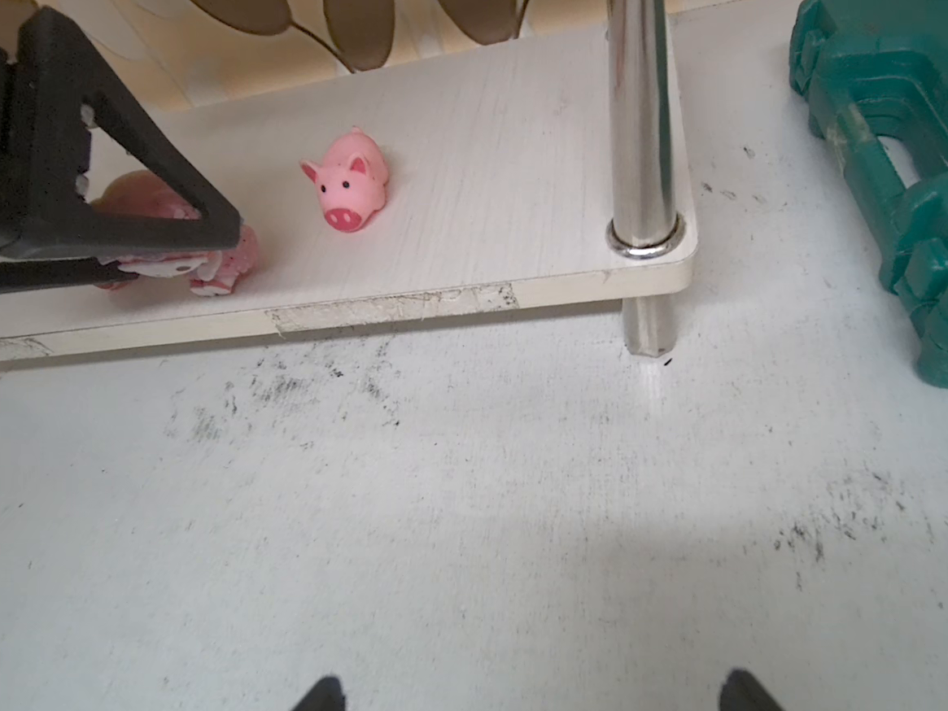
Planning a pinch grasp: is the rounded pink toy at [348, 177] narrower than the 1 centimetre finger gap?
(a) Yes
(b) No
b
How far from the camera would you say the rounded pink toy at [348, 177] is?
(a) 14 centimetres
(b) 26 centimetres
b
